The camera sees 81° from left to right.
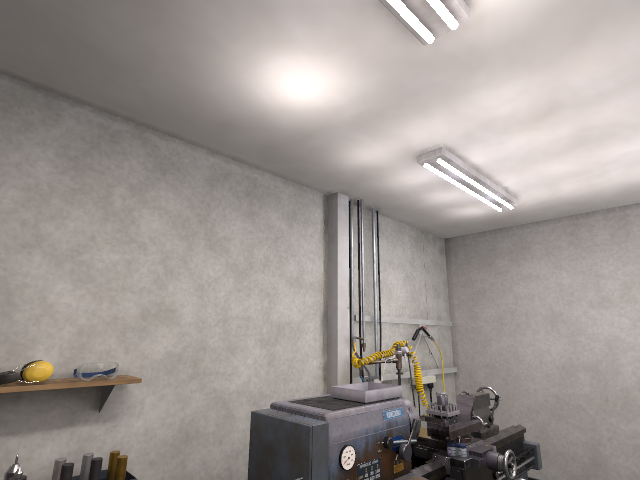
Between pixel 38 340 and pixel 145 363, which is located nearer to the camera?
pixel 38 340

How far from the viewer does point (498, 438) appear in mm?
2373

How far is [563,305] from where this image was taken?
3403 millimetres

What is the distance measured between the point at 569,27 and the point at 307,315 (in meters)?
2.11

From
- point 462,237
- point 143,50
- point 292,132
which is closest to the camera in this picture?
point 143,50

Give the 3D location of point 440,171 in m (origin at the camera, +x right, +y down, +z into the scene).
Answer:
(0.794, -0.452, 2.484)

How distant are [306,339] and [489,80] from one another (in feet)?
6.25

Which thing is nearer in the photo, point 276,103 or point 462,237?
point 276,103

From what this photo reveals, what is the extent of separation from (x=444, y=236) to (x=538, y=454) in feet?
7.47

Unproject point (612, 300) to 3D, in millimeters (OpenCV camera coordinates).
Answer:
(2452, 507, 3159)

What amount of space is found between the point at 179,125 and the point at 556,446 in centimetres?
388.8

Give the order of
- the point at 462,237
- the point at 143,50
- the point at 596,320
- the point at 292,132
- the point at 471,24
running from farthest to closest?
the point at 462,237, the point at 596,320, the point at 292,132, the point at 143,50, the point at 471,24

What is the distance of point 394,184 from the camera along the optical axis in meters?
2.83

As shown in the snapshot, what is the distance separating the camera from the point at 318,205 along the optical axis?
2.96 m

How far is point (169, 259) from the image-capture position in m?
2.05

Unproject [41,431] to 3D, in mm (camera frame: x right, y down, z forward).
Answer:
(-1149, 790, 1555)

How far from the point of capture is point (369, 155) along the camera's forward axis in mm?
2383

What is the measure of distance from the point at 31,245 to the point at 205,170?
38.44 inches

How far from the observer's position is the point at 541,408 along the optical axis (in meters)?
3.38

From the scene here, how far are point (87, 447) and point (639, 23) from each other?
9.107 ft

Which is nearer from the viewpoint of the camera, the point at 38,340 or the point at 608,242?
the point at 38,340

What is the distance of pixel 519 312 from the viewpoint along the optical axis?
11.986 feet

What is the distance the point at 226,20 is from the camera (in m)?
1.37
